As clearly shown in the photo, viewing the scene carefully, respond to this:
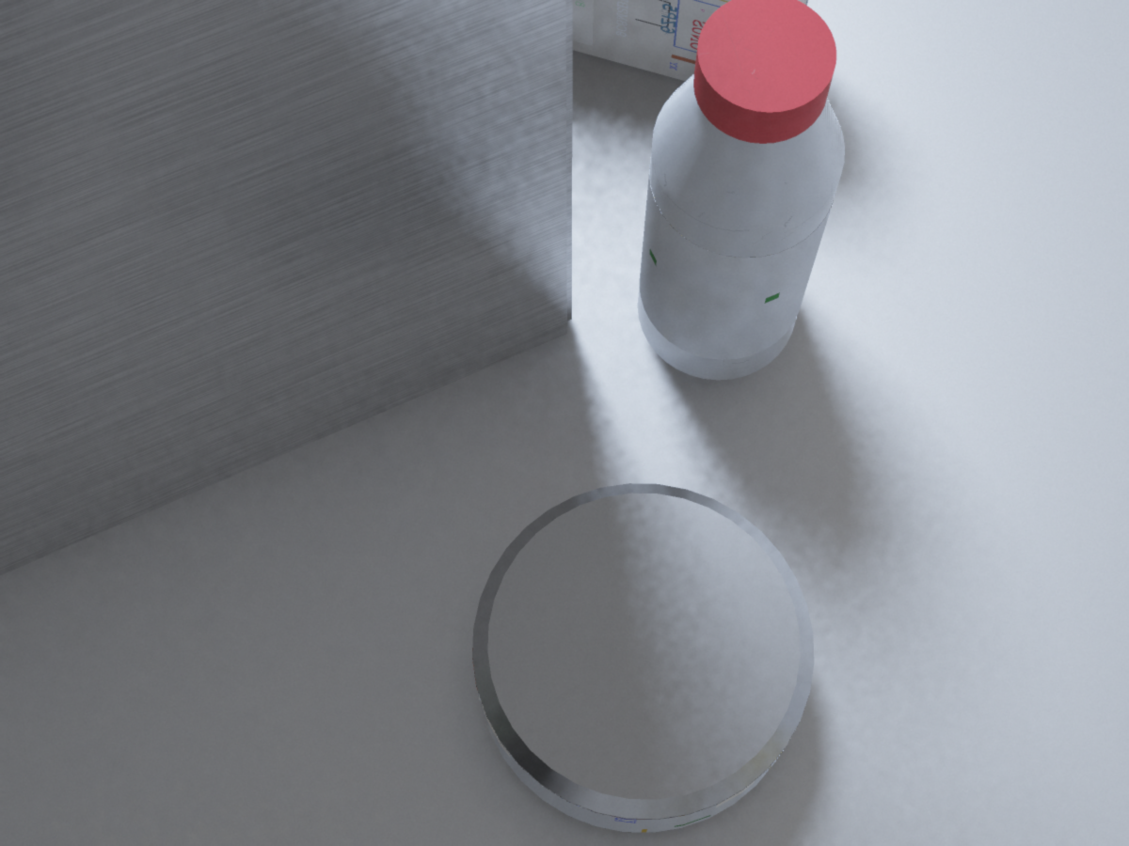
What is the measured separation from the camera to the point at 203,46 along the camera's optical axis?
0.286m

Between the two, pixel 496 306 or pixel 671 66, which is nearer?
pixel 496 306

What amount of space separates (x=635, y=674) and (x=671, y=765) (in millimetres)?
24

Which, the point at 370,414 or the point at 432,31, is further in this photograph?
the point at 370,414

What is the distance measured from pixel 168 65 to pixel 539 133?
3.94 inches

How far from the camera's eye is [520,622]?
407 mm

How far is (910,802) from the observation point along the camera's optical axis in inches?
16.75

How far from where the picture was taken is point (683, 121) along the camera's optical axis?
14.76 inches

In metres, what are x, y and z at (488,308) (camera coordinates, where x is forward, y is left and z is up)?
(0.434, 0.020, 0.030)

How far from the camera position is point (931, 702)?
1.426 feet

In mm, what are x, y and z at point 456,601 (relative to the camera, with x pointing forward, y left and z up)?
(445, 29, -48)

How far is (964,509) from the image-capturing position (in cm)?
45.4

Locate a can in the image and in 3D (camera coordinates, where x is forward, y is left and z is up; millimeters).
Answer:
[642, 656], at (404, -19, -57)

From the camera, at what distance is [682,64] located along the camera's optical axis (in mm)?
494

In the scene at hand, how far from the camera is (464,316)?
1.415 feet

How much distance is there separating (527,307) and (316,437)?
71 millimetres

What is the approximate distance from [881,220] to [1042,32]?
0.279ft
